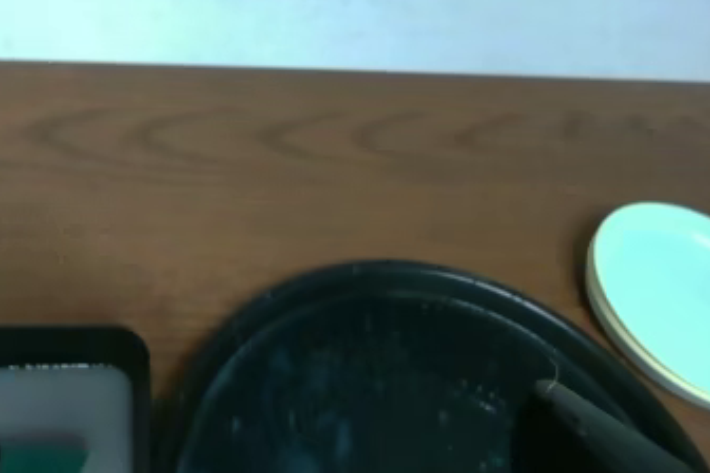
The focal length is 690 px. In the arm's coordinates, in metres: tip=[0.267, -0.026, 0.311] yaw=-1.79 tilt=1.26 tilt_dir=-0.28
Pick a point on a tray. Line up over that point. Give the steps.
Tray: at (398, 404)
Where the gripper would land: below the image
Offset right in the image ≈ 0.152 m
Offset up in the image ≈ 0.171 m
Image right, in the arm's axes = (cos(yaw), sin(yaw)) = (cos(-1.79), sin(-1.79)) = (-0.217, -0.976)
Image up, in the arm's axes = (-sin(yaw), cos(yaw)) = (0.976, -0.217)
Move = offset right * image right + offset up * image up = 0.152 * (-0.217, -0.976) + 0.171 * (0.976, -0.217) = (0.134, -0.185) m
Goal = tip + move = (0.267, -0.026) + (0.134, -0.185) = (0.401, -0.211) m
Length of the move = sqrt(0.134^2 + (-0.185)^2) = 0.228 m
Already lined up (within 0.02 m)? 0.228 >= 0.02, so no
